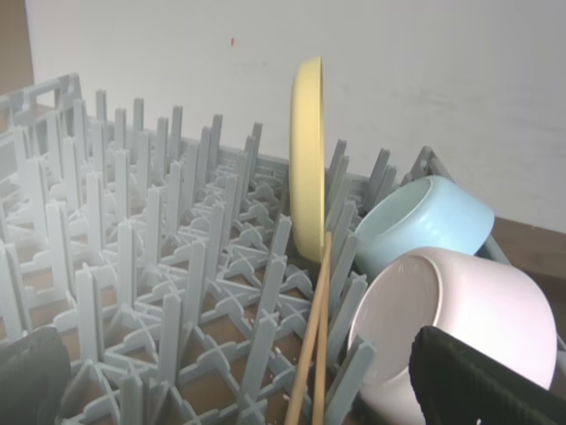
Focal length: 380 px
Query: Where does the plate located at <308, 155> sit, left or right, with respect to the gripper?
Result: The side of the gripper that the plate located at <308, 155> is on is the right.
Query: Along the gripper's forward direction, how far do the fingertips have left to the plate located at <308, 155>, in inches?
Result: The along-axis distance from the fingertips to the plate located at <308, 155> works out to 7.8 inches.
